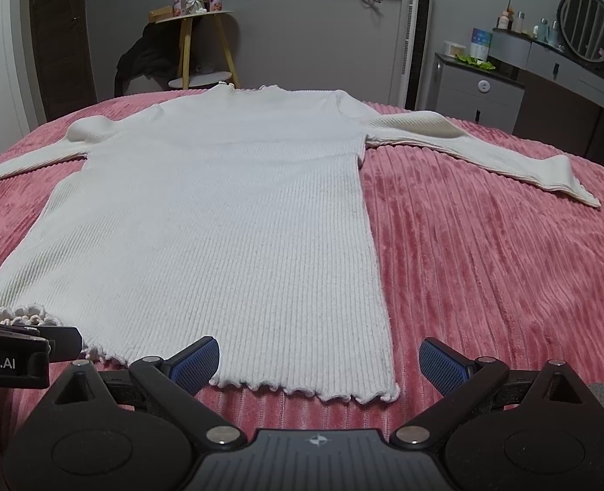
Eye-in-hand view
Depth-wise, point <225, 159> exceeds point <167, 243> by 11.0 cm.
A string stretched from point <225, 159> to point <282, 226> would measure 15.4 cm.
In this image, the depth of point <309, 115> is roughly 46.9 cm.
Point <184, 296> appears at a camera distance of 22.4 cm.
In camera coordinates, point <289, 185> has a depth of 32.0 cm.
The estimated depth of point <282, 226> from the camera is 27.8 cm.
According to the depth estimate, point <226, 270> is 24.2 cm from the camera.
